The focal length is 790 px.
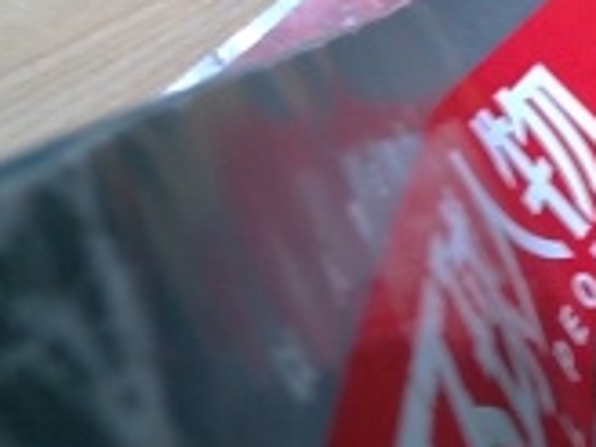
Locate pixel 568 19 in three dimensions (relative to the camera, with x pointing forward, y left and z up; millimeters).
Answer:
(147, -53, 40)

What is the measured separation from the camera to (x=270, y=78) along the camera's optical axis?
0.121m

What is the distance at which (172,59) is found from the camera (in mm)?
172

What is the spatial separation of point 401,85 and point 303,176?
0.086 feet

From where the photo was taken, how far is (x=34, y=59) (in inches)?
6.61

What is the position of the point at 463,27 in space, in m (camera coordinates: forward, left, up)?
(0.144, -0.031, 0.037)

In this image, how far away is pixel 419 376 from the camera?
4.03 inches

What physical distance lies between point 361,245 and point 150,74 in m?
0.079

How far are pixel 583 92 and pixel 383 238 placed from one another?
0.191ft

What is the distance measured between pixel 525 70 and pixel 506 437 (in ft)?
0.231

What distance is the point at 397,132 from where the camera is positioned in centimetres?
12.1

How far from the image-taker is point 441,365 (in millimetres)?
104

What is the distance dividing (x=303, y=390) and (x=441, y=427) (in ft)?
0.061

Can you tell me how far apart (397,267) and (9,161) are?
0.267ft

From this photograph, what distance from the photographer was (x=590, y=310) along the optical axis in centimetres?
11.5

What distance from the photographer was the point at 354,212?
4.42 inches

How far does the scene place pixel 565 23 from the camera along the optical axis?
0.146m

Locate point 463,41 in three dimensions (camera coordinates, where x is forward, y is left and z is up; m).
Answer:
(0.143, -0.031, 0.034)
